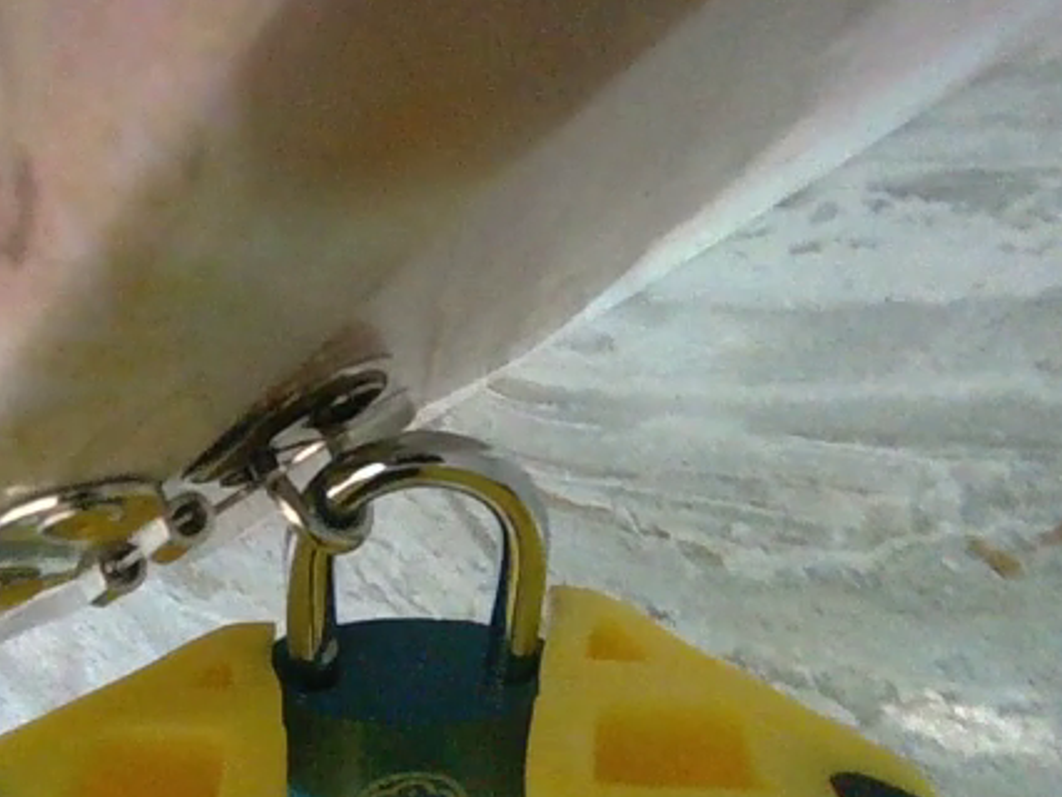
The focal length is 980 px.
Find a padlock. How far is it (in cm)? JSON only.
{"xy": [405, 711], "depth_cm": 7.3}
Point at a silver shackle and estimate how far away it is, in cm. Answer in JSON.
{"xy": [345, 489], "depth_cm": 7.4}
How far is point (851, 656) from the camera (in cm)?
10.3
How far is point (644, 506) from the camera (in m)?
0.119
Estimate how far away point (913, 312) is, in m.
0.093
